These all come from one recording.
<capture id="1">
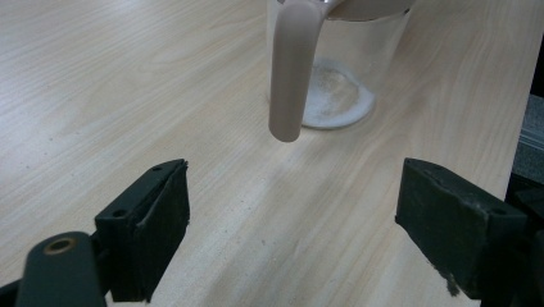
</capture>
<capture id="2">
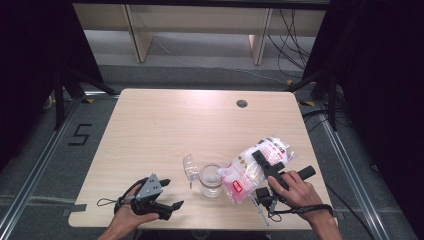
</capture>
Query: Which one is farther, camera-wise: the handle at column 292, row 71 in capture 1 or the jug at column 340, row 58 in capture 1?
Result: the jug
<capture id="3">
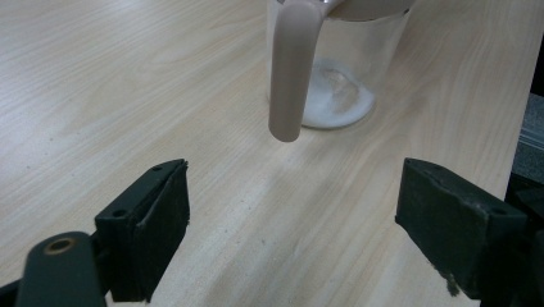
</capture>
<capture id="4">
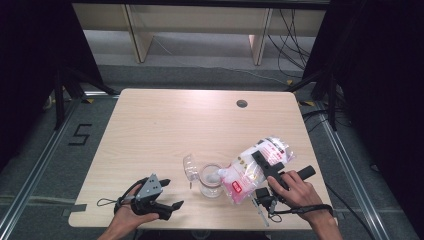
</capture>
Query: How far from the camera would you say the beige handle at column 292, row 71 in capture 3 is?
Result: about 11.8 centimetres
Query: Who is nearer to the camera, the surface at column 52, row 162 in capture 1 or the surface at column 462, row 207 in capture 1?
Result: the surface at column 462, row 207 in capture 1
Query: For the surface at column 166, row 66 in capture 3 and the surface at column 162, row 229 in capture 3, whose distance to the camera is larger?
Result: the surface at column 166, row 66 in capture 3
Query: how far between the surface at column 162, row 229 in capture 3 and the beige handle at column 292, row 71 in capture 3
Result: about 8.0 centimetres
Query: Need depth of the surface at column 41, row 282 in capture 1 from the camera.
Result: about 5.0 centimetres
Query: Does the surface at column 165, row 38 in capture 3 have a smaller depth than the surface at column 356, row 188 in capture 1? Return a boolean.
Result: false
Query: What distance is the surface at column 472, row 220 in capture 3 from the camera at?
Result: about 6.4 centimetres
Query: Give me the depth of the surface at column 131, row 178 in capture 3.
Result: about 16.2 centimetres
